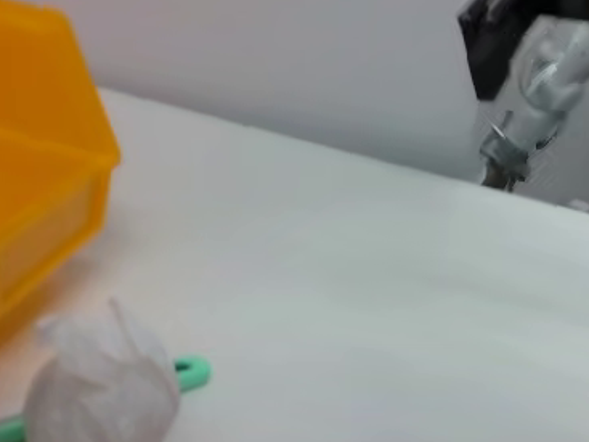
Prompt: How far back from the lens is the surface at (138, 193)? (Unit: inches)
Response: roughly 23.9 inches

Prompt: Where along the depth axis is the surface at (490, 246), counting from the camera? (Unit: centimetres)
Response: roughly 64.3 centimetres

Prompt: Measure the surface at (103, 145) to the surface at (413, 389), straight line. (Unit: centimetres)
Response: roughly 18.7 centimetres

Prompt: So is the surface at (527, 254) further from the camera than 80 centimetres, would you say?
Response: nope

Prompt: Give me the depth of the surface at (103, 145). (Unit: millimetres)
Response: roughly 475 millimetres

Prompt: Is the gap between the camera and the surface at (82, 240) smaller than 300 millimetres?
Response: nope

